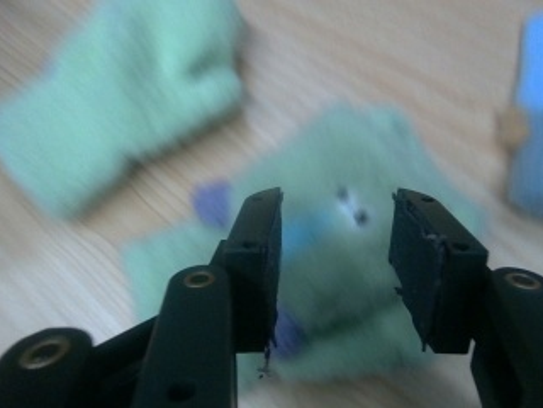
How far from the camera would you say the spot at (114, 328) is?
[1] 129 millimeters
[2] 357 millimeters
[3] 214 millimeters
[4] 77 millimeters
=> 1
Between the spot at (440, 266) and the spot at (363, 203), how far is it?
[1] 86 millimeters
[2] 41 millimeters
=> 2
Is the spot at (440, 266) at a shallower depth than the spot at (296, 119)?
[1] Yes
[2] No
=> 1
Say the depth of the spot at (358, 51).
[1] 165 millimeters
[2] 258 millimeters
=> 1
